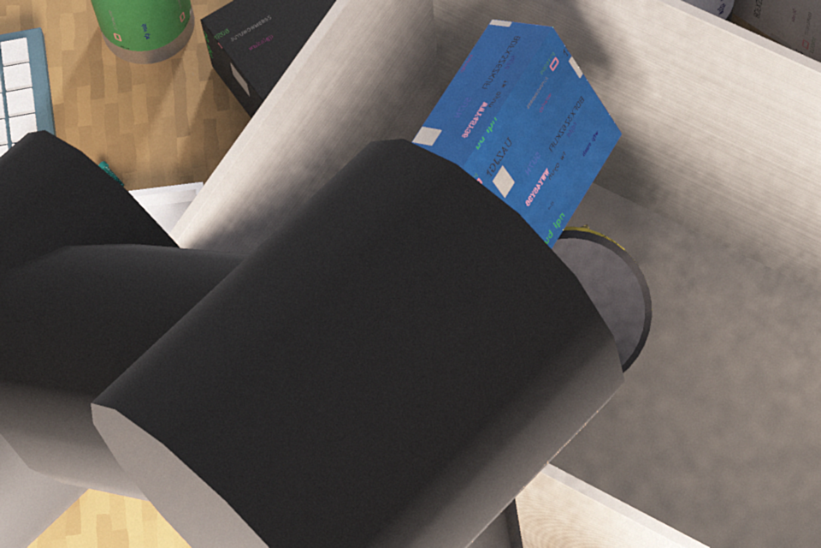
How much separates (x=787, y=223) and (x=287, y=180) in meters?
0.29

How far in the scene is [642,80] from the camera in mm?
1167

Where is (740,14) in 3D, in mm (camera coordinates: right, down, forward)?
(207, -163, 1343)

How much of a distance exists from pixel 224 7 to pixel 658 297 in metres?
0.32

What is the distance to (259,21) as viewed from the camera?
1.30 metres

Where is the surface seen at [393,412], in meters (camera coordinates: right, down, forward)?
(-0.004, 0.033, 0.516)

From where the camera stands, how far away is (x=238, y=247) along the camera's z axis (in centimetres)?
112.3

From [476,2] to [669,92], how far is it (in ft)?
0.40

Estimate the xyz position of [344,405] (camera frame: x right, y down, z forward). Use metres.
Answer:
(-0.016, 0.031, 0.513)

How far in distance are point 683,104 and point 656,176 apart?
91 millimetres

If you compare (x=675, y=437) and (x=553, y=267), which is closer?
(x=553, y=267)

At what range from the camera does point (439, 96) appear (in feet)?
4.29

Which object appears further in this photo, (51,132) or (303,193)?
(51,132)

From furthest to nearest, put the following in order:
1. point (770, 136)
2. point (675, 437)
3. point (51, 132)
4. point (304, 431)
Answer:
point (51, 132) > point (675, 437) > point (770, 136) > point (304, 431)

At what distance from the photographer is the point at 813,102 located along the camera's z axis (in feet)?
3.59

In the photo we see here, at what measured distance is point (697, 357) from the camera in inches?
48.80

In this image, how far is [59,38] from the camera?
4.494 feet

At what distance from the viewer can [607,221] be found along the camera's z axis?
1.28m

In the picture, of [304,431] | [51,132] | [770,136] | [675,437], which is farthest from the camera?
[51,132]

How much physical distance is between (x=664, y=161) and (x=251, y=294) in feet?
2.36

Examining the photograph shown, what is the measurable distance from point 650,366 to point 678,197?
3.96 inches

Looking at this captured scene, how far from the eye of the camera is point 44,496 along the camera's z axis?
0.64 m

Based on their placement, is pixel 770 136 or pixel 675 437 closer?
pixel 770 136
